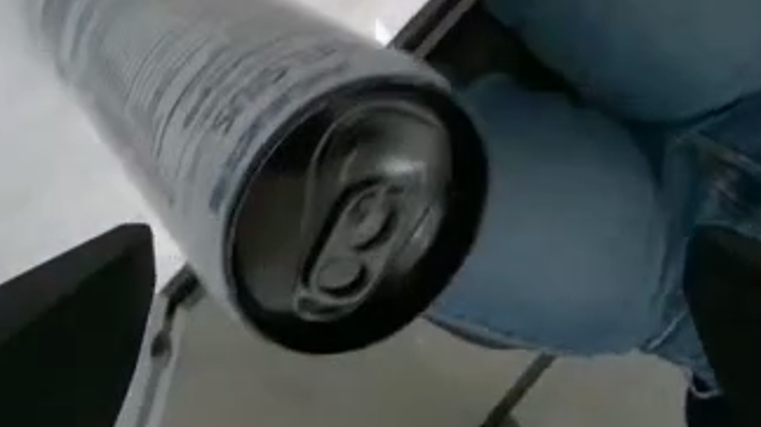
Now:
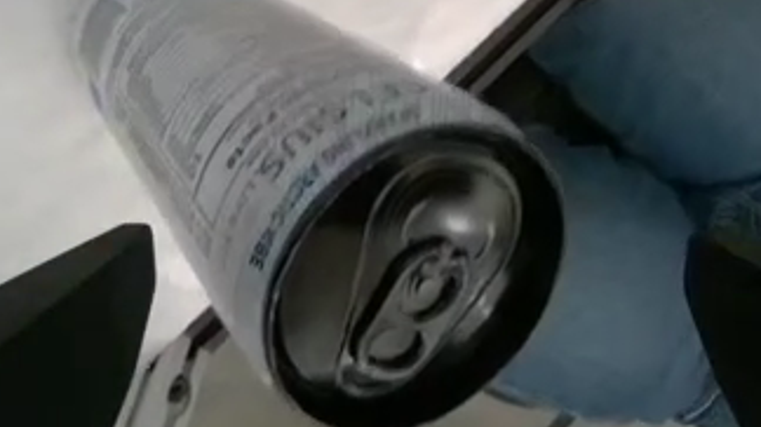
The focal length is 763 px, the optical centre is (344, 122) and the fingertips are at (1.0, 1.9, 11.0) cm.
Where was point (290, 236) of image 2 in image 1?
[240, 182]
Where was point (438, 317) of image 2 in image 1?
[380, 248]
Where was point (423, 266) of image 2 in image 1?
[362, 203]
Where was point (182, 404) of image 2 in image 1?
[164, 358]
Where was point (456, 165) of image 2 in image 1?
[387, 111]
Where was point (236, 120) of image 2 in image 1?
[189, 85]
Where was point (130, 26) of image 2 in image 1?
[88, 4]
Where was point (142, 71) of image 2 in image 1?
[101, 45]
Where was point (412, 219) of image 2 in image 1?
[349, 162]
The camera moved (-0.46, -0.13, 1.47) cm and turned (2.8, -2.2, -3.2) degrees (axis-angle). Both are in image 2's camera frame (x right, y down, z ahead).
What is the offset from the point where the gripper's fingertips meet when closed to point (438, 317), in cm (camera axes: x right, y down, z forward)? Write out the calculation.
Same point in image 1: (380, 248)
Lens distortion: small
With the camera's turn undone = (380, 248) rotated by (-2.8, 2.2, 3.2) degrees = (402, 290)
Disparity in x = 402 - 438 = -36 px
Pixels from centre = 402 - 344 = 58 px
Depth = (focal length * move right - pixels from centre * move ahead) / disparity = (763 * (-0.46) - 58 * 1.47) / (-36) = (-350.98 - 85.26) / (-36) = -436.24 / (-36) = 12.1 cm
Right of the camera = (x - centre x) * depth / focal length = (438 - 344) * 12.1 / 763 = 1.5 cm
Down from the camera = (y - centre y) * depth / focal length = (317 - 122) * 12.1 / 763 = 3.1 cm
Offset = (right, down, depth) - fingertips = (1.5, 3.1, 12.1) - (1.0, 1.9, 11.0) = (0.5, 1.2, 1.1) cm
Between the fingers? maybe
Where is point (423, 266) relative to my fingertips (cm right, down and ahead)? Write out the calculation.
Same point in image 1: (362, 203)
Lens distortion: small
With the camera's turn undone = (362, 203) rotated by (-2.8, 2.2, 3.2) degrees = (386, 243)
Disparity in x = 386 - 423 = -37 px
Pixels from centre = 386 - 344 = 42 px
Depth = (focal length * move right - pixels from centre * move ahead) / disparity = (763 * (-0.46) - 42 * 1.47) / (-37) = (-350.98 - 61.74) / (-37) = -412.72 / (-37) = 11.2 cm
Right of the camera = (x - centre x) * depth / focal length = (423 - 344) * 11.2 / 763 = 1.2 cm
Down from the camera = (y - centre y) * depth / focal length = (266 - 122) * 11.2 / 763 = 2.1 cm
Offset = (right, down, depth) - fingertips = (1.2, 2.1, 11.2) - (1.0, 1.9, 11.0) = (0.2, 0.2, 0.2) cm
Between the fingers? yes
